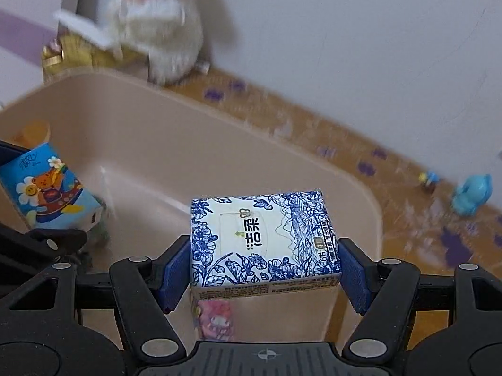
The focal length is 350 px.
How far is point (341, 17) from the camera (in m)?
0.467
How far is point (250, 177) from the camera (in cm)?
30.4
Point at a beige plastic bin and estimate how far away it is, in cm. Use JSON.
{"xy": [146, 149], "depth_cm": 32.5}
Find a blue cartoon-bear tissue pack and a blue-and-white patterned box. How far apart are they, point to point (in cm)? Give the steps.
Blue cartoon-bear tissue pack: at (44, 189), depth: about 18.7 cm
Blue-and-white patterned box: at (259, 244), depth: about 13.0 cm
Difference across the image: about 13.5 cm
Depth difference = 18.7 - 13.0 = 5.7 cm
Distance = sqrt(difference across the image^2 + depth difference^2) = sqrt(13.5^2 + 5.7^2) = 14.7 cm
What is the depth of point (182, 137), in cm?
30.5
